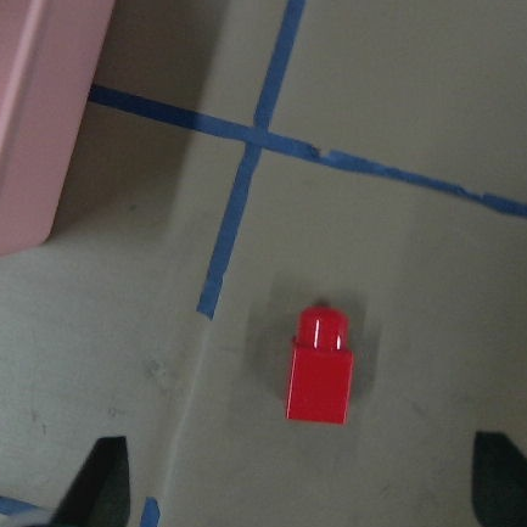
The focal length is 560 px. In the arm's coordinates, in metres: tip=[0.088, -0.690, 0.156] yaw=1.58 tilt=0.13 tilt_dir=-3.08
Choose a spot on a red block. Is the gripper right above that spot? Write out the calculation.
Red block: pixel (321, 359)
Spot straight below the gripper: (280, 358)
Error right in the image ≈ 0.020 m
Error up in the image ≈ 0.005 m
Image right, in the arm's axes = (cos(yaw), sin(yaw)) = (cos(1.58), sin(1.58)) = (-0.009, 1.000)
Image up, in the arm's axes = (-sin(yaw), cos(yaw)) = (-1.000, -0.009)
Move = error right * image right + error up * image up = 0.020 * (-0.009, 1.000) + 0.005 * (-1.000, -0.009) = (-0.005, 0.020) m
Target = tip + move = (0.088, -0.690) + (-0.005, 0.020) = (0.083, -0.670) m
Length of the move = sqrt((-0.005)^2 + 0.020^2) = 0.021 m
Lined up (within 0.02 m)? 0.021 >= 0.02, so no
